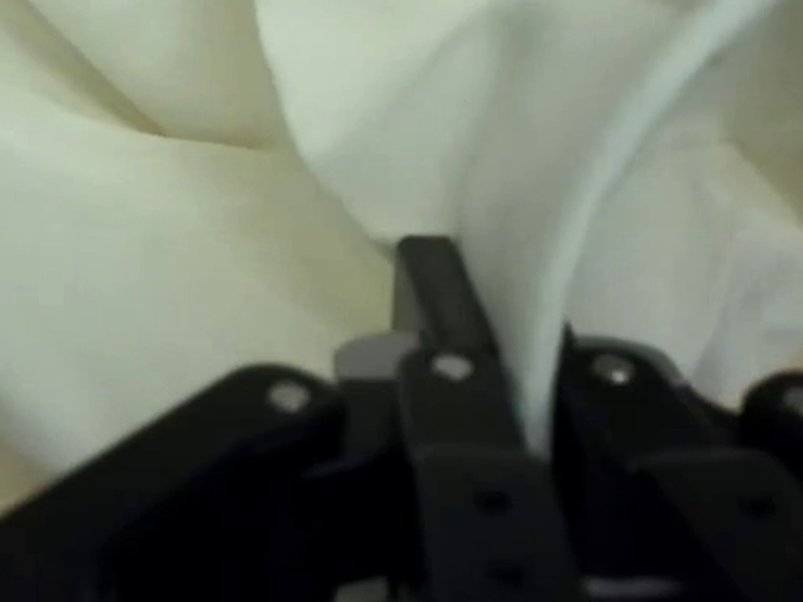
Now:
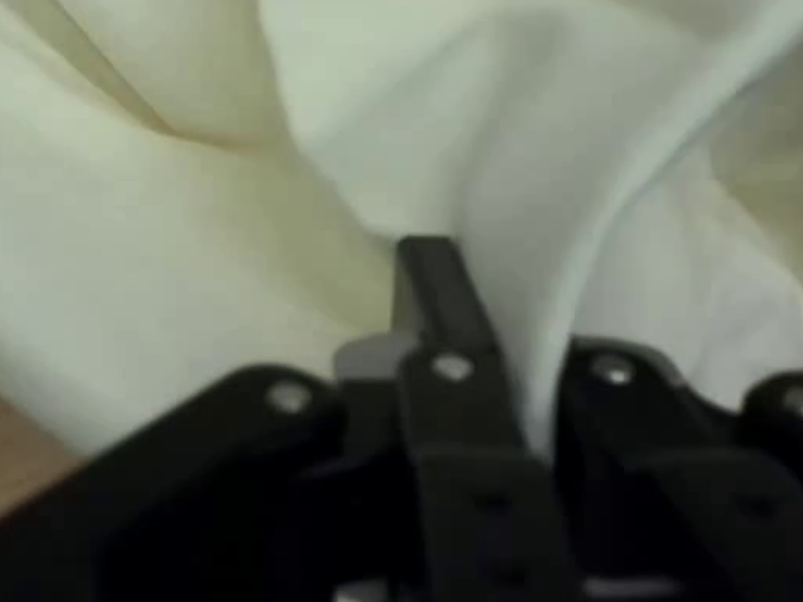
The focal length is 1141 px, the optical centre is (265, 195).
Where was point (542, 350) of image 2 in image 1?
on the gripper
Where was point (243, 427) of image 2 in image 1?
on the gripper
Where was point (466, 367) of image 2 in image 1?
on the gripper
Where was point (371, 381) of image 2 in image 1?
on the gripper
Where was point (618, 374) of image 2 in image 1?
on the gripper
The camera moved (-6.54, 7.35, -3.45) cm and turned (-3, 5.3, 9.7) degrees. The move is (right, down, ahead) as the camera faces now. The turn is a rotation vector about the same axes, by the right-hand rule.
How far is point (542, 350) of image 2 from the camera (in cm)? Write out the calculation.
Match in image 1: it moves with the camera, so can't triangulate
Depth: about 13.5 cm
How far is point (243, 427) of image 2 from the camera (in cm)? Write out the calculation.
Match in image 1: it moves with the camera, so can't triangulate
Depth: about 11.3 cm
